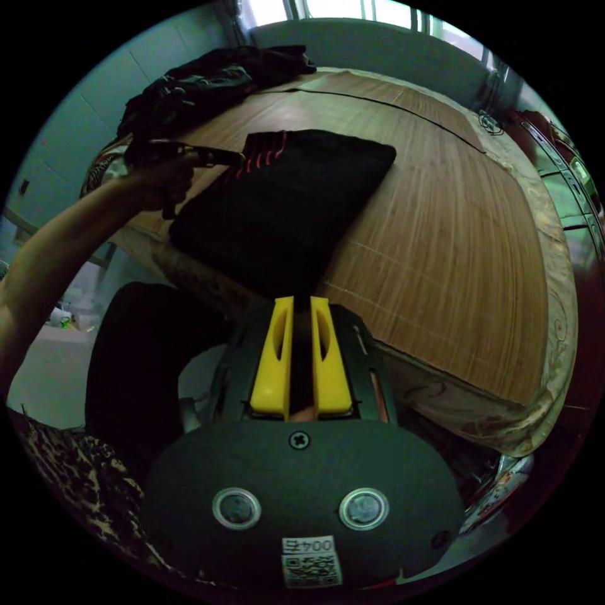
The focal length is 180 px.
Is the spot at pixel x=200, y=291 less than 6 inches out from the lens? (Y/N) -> N
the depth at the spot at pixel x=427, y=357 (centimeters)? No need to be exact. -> 16 centimeters
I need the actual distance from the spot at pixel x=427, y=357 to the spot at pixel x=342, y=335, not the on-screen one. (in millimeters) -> 146 millimeters
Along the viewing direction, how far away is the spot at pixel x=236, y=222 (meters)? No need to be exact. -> 0.19 meters
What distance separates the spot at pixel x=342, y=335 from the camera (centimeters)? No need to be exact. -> 9 centimeters
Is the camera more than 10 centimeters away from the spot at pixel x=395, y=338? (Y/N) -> Y
